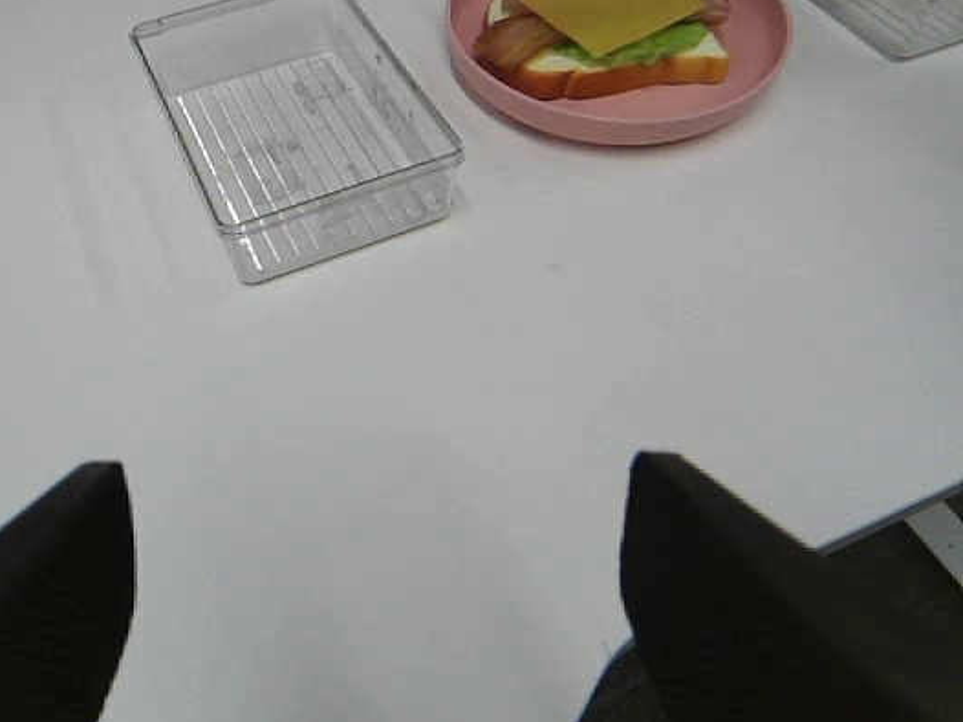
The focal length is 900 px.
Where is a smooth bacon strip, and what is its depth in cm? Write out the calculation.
Pixel: (517, 37)
Endpoints: (481, 59), (544, 22)
Size in pixels = √((544 - 481)² + (59 - 22)²) = 73 px
Real size ≈ 4.4 cm
Distance from the camera = focal length × real size / size in pixels = 900 × 4.4 / 73 = 54.2 cm
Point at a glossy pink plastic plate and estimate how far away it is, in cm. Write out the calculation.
Pixel: (647, 116)
Endpoints: (449, 34), (789, 34)
Size in pixels = 789 - 449 = 340 px
Real size ≈ 20.3 cm
Distance from the camera = focal length × real size / size in pixels = 900 × 20.3 / 340 = 53.7 cm
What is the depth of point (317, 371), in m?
0.43
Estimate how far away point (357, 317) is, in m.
0.45
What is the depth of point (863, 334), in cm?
43.6
